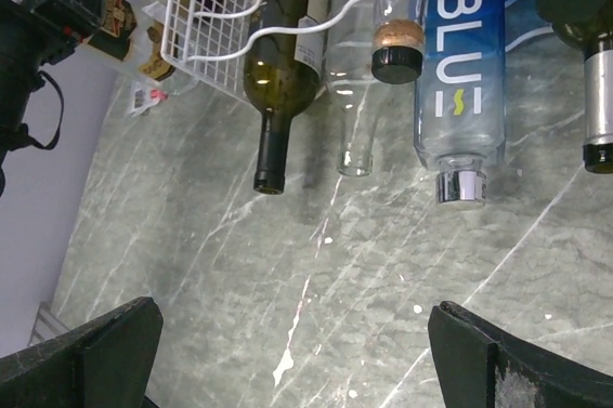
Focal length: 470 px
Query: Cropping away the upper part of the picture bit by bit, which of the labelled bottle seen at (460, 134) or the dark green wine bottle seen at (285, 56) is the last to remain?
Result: the labelled bottle
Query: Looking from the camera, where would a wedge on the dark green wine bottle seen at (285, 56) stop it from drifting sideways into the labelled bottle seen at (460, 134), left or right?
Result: right
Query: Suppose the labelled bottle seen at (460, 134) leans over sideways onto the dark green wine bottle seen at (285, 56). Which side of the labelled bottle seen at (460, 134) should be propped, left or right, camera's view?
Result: left
